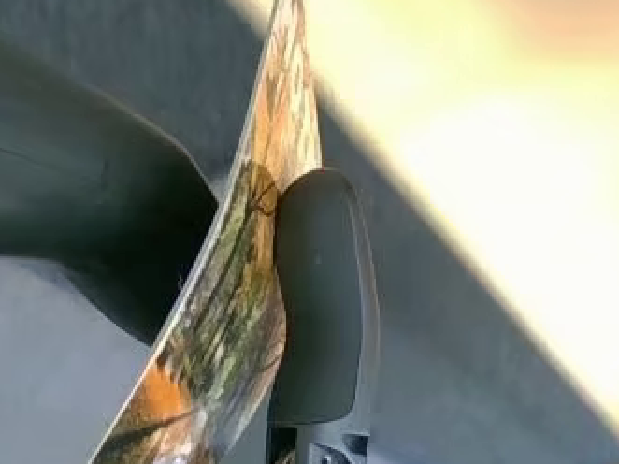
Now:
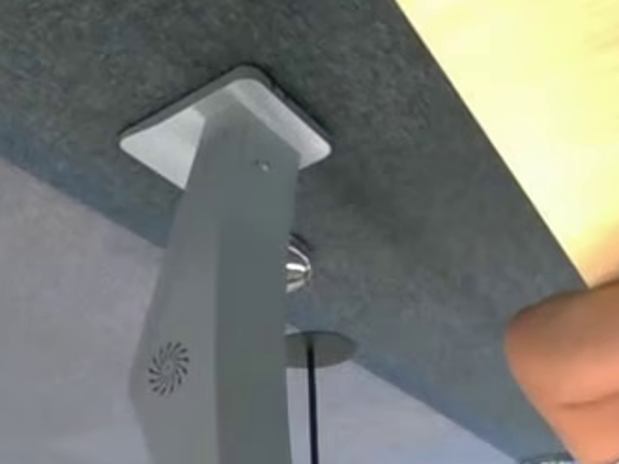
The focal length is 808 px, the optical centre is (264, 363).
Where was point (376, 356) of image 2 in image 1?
[398, 446]
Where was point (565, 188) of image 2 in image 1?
[612, 354]
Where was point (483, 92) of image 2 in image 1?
[501, 252]
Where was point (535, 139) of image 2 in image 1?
[572, 303]
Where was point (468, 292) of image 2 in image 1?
[492, 383]
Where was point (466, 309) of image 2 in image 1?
[491, 400]
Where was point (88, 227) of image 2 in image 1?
[91, 321]
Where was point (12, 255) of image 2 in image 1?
[13, 350]
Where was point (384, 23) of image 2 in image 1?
hidden
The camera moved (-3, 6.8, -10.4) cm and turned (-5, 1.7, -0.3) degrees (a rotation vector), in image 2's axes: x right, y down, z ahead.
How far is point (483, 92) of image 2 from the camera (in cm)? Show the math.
Same point in image 1: (501, 252)
Lens distortion: small
Without the rotation = (501, 252) rotated by (5, -1.7, 0.3) degrees = (479, 182)
Shift in y = 182 - 92 = 90 px
Pixels from centre = 182 - 363 = -181 px
Depth = (focal length * move down - pixels from centre * move ahead) / shift = (808 * 6.8 - (-181) * (-10.4)) / 90 = (5494.4 - 1882.4) / 90 = 3612 / 90 = 40.1 cm
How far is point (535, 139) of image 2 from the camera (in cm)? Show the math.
Same point in image 1: (572, 303)
Lens distortion: small
Without the rotation = (572, 303) rotated by (5, -1.7, 0.3) degrees = (548, 234)
Shift in y = 234 - 139 = 95 px
Pixels from centre = 234 - 363 = -129 px
Depth = (focal length * move down - pixels from centre * move ahead) / shift = (808 * 6.8 - (-129) * (-10.4)) / 95 = (5494.4 - 1341.6) / 95 = 4152.8 / 95 = 43.7 cm
